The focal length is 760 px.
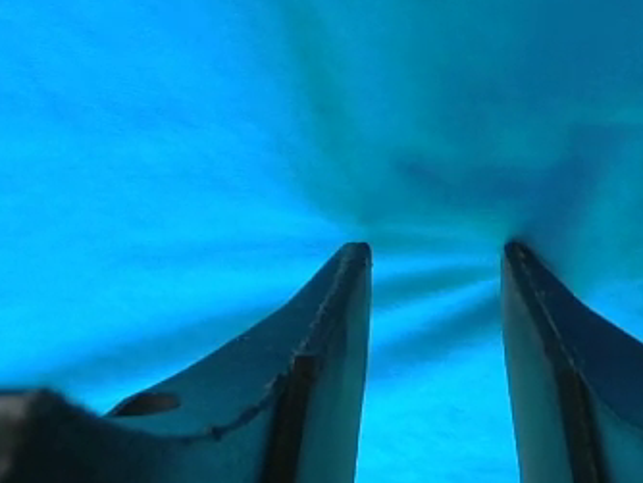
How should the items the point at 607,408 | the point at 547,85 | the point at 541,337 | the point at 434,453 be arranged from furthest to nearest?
1. the point at 434,453
2. the point at 547,85
3. the point at 541,337
4. the point at 607,408

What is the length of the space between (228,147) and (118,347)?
97mm

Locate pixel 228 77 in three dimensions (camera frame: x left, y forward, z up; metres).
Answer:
(0.017, 0.140, 0.030)

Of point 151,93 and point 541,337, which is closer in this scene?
point 541,337

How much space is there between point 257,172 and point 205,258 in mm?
36

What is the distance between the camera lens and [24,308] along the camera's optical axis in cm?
23.0

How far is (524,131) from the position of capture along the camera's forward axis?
12.5 cm

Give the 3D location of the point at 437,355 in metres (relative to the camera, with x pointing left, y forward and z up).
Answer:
(-0.028, 0.180, -0.027)

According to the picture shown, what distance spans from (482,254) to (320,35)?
0.182 ft

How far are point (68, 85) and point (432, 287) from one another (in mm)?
85

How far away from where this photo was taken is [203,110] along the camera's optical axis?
148mm

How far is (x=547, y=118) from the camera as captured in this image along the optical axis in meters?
0.121

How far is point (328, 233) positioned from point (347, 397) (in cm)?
5.3

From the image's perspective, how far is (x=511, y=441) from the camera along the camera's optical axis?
0.197 meters

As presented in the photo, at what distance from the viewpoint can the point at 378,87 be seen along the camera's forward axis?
130 mm

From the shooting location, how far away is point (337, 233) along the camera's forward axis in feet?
0.531

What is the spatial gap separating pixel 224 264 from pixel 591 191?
0.090m

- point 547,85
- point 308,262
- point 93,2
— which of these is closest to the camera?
point 547,85

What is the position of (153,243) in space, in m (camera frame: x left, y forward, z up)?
(0.039, 0.186, 0.000)

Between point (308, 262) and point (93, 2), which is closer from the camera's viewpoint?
point (93, 2)

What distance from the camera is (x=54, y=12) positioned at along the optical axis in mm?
144

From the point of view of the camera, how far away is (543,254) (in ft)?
0.472
